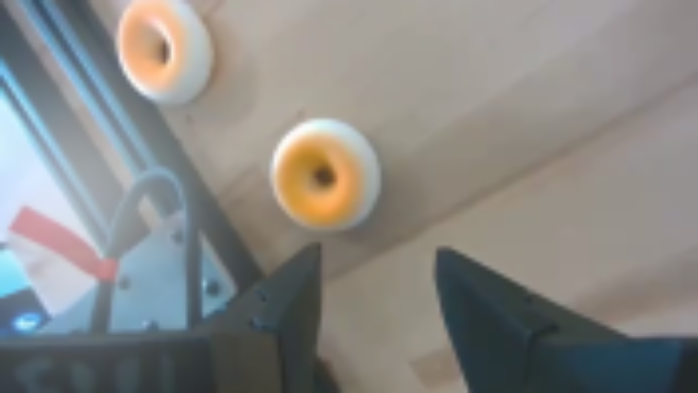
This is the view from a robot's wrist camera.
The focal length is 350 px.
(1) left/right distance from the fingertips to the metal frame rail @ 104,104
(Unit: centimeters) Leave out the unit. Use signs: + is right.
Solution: -14.3
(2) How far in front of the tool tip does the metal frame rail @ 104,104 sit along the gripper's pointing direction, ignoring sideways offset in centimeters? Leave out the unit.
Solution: 9.7
